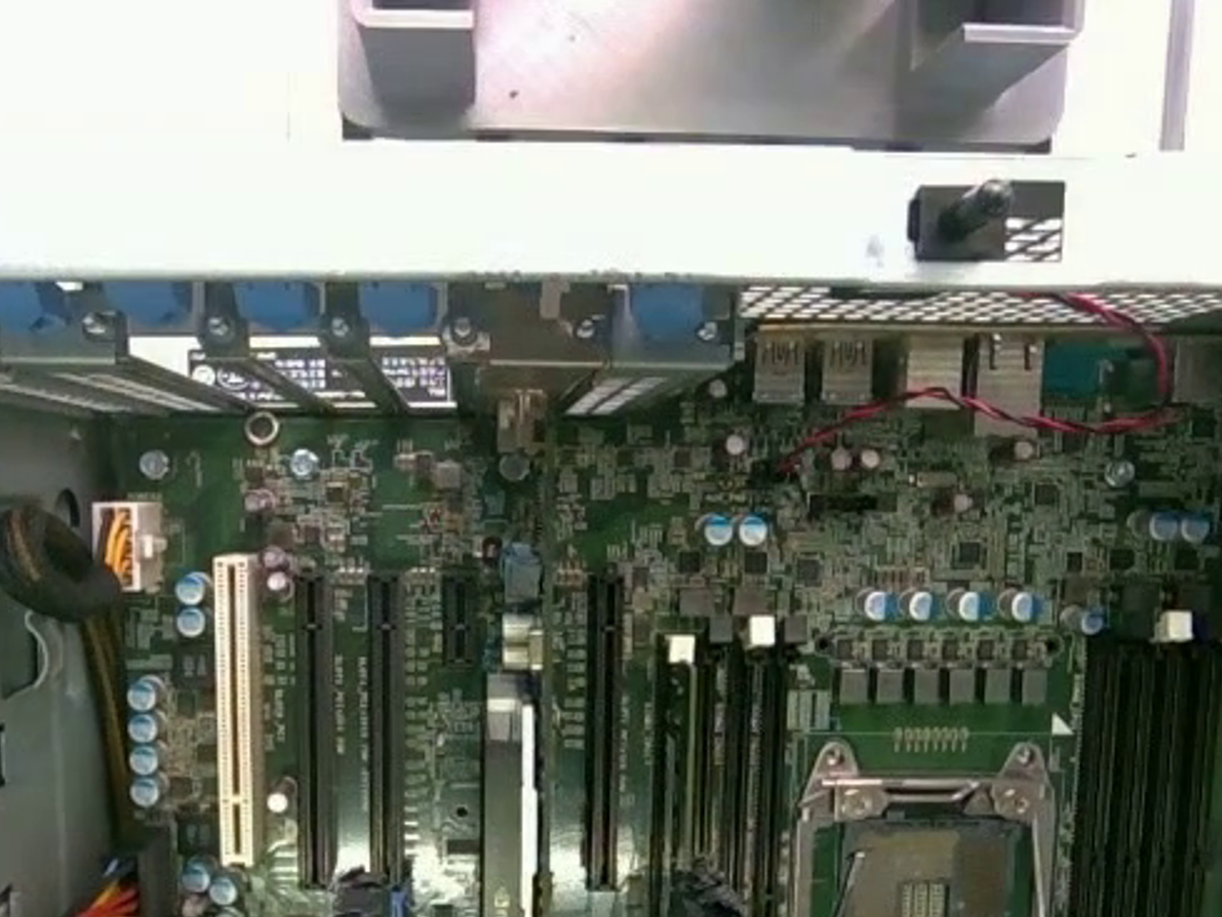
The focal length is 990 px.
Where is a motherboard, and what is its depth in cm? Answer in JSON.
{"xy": [760, 635], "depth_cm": 26.0}
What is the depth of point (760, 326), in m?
0.238
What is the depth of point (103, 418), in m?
0.267
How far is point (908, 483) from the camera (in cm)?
27.4
